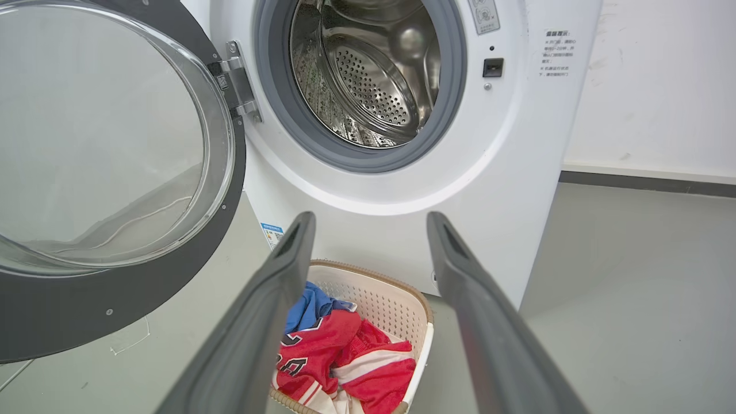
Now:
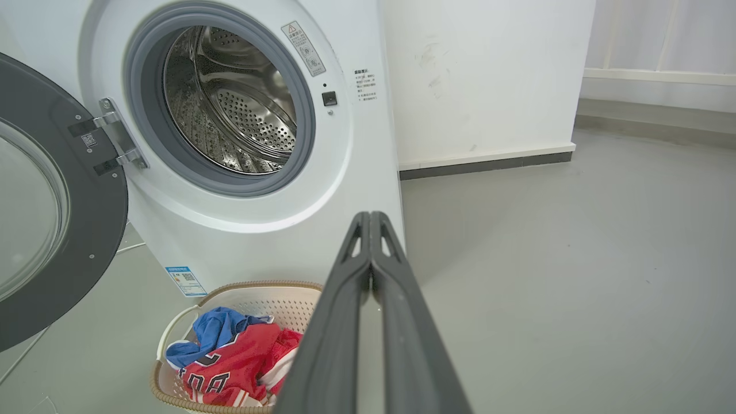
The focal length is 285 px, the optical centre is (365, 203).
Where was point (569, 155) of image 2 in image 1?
out of view
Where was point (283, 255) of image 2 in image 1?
[378, 242]
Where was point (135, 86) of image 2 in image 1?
[265, 30]
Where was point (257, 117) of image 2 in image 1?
[372, 82]
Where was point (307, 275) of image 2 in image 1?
[399, 271]
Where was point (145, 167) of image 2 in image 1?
[259, 120]
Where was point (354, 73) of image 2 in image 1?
[545, 36]
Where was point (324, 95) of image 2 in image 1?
[487, 62]
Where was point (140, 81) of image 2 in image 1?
[270, 24]
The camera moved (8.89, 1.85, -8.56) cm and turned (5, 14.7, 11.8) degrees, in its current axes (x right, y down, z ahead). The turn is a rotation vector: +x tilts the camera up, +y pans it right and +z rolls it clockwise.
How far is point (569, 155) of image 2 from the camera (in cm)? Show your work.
Same point in image 1: out of view, so can't triangulate
Depth by eye ≈ 109.1 cm
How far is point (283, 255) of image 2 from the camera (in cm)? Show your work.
Same point in image 1: (378, 242)
Lens distortion: small
Corrected for the turn = (378, 242) rotated by (-5, -14.7, -11.8) degrees = (315, 273)
Parallax in x = 315 - 283 = 32 px
Pixels from centre = 315 - 365 = -50 px
Depth = (focal length * move right - pixels from centre * move ahead) / parallax = (285 * 8.89 - (-50) * (-8.56)) / 32 = (2533.65 - 428) / 32 = 2105.65 / 32 = 65.8 cm
